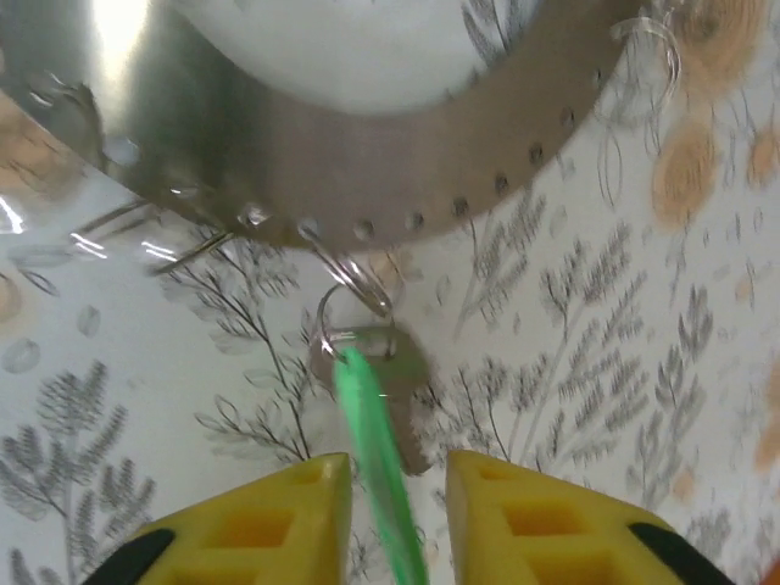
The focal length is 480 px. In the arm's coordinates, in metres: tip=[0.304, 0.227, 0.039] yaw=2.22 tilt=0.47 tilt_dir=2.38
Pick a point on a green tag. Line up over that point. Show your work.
Green tag: at (372, 452)
Going straight down, the gripper lands at: (360, 420)
Error right in the picture ≈ 0.002 m
Error up in the picture ≈ -0.008 m
Picture right, in the arm's axes = (cos(yaw), sin(yaw)) = (cos(2.22), sin(2.22)) = (-0.605, 0.797)
Picture up, in the arm's axes = (-sin(yaw), cos(yaw)) = (-0.797, -0.605)
Move = error right · picture right + error up · picture up = 0.002 · (-0.605, 0.797) + (-0.008) · (-0.797, -0.605) = (0.005, 0.006) m
New position = tip + move = (0.304, 0.227) + (0.005, 0.006) = (0.309, 0.233) m
Length of the move = √(0.005² + 0.006²) = 0.008 m
Lined up before moving (within 0.02 m)? 0.008 < 0.02, so yes
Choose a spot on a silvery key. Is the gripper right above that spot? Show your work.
Silvery key: at (413, 379)
Going straight down, the gripper lands at: (360, 420)
Error right in the picture ≈ 0.018 m
Error up in the picture ≈ 0.002 m
Picture right, in the arm's axes = (cos(yaw), sin(yaw)) = (cos(2.22), sin(2.22)) = (-0.605, 0.797)
Picture up, in the arm's axes = (-sin(yaw), cos(yaw)) = (-0.797, -0.605)
Move = error right · picture right + error up · picture up = 0.018 · (-0.605, 0.797) + 0.002 · (-0.797, -0.605) = (-0.012, 0.013) m
New position = tip + move = (0.304, 0.227) + (-0.012, 0.013) = (0.292, 0.240) m
Length of the move = √((-0.012)² + 0.013²) = 0.018 m
Lined up (within 0.02 m)? 0.018 < 0.02, so yes
